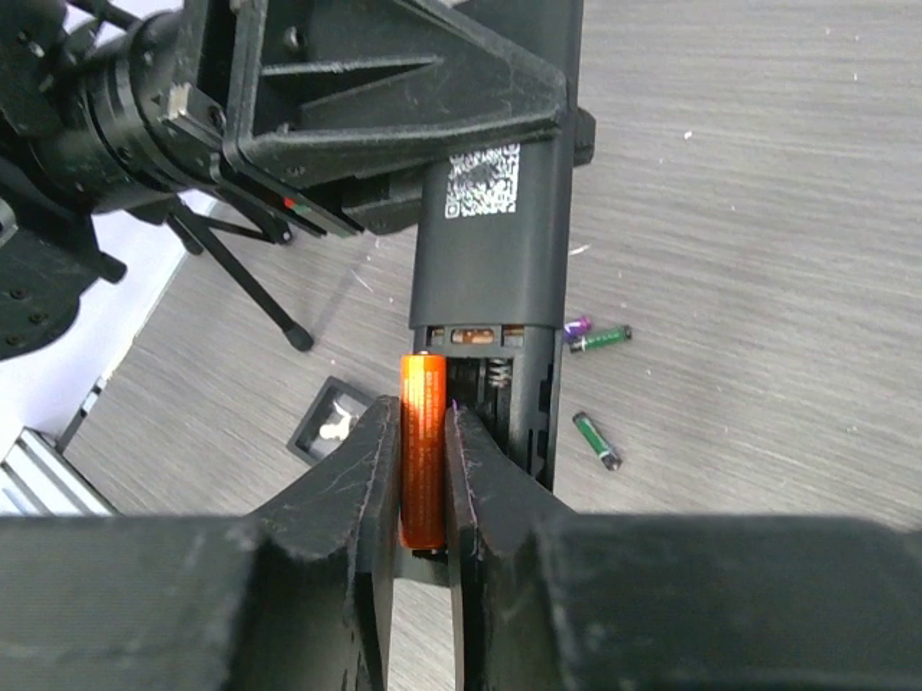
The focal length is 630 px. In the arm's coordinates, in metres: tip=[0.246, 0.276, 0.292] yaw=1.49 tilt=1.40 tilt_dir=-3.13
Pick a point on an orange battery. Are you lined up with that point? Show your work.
Orange battery: at (421, 507)
Spot straight below the gripper: (642, 573)
Offset right in the image ≈ 0.005 m, ignoring height (the point only appears left of the landing spot because of the viewpoint)
Offset up in the image ≈ -0.024 m, ignoring height (the point only appears above the landing spot because of the viewpoint)
Image right, in the arm's axes = (cos(yaw), sin(yaw)) = (cos(1.49), sin(1.49)) = (0.081, 0.997)
Image up, in the arm's axes = (-sin(yaw), cos(yaw)) = (-0.997, 0.081)
Move = offset right * image right + offset up * image up = 0.005 * (0.081, 0.997) + (-0.024) * (-0.997, 0.081) = (0.024, 0.003) m
New position = tip + move = (0.246, 0.276) + (0.024, 0.003) = (0.270, 0.279) m
Distance to move = sqrt(0.024^2 + 0.003^2) = 0.024 m
Lined up (within 0.02 m)? 0.024 >= 0.02, so no
